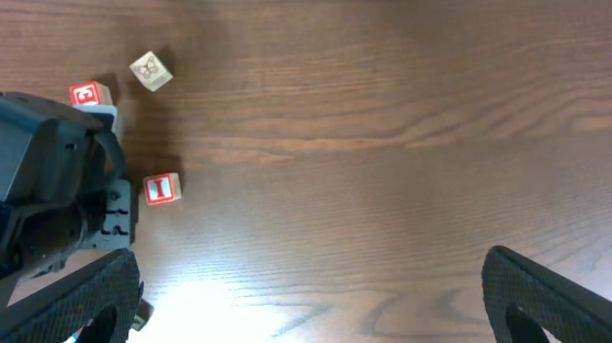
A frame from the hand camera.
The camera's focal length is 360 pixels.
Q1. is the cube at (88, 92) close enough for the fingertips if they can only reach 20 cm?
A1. no

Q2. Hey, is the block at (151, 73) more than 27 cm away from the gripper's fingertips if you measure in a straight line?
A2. yes

